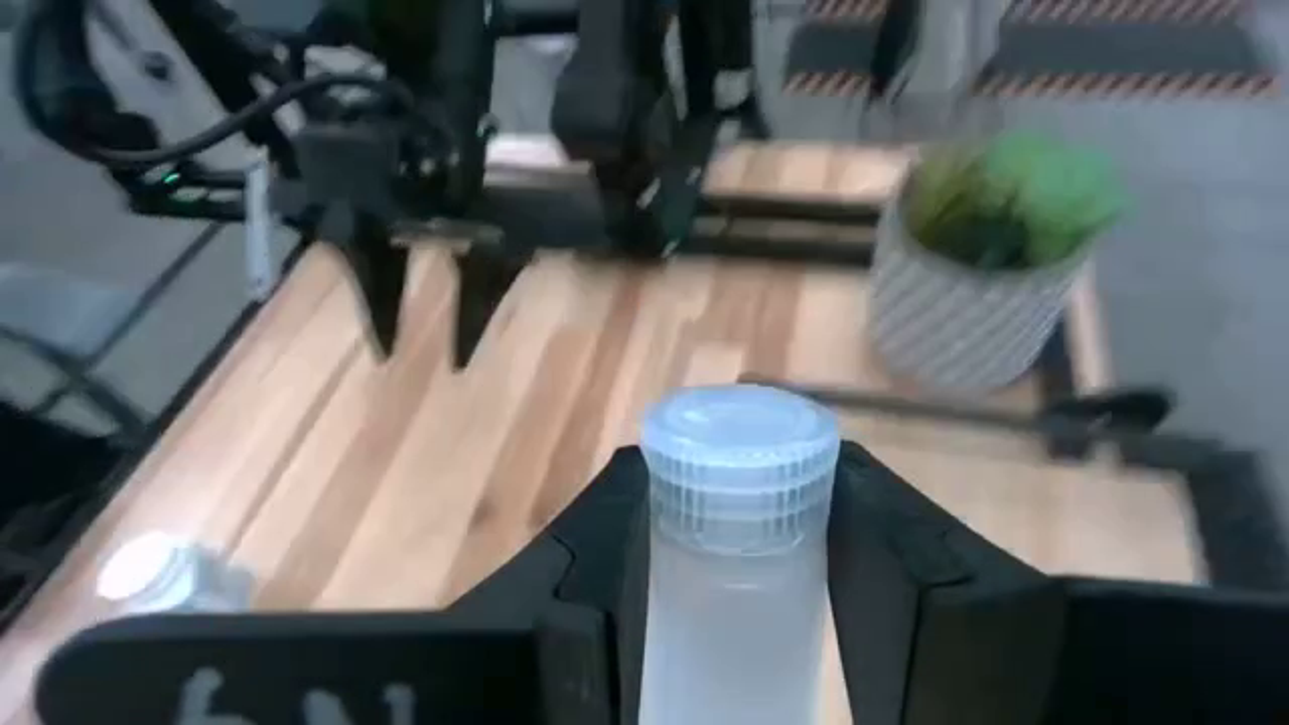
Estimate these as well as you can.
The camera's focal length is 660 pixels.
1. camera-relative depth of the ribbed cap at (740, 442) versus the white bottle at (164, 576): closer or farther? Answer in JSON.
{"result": "closer"}
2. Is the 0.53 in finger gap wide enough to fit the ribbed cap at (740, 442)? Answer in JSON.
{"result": false}
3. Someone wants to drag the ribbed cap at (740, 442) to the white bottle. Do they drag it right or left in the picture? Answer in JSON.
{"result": "left"}
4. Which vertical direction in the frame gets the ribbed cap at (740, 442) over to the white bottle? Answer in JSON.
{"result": "down"}
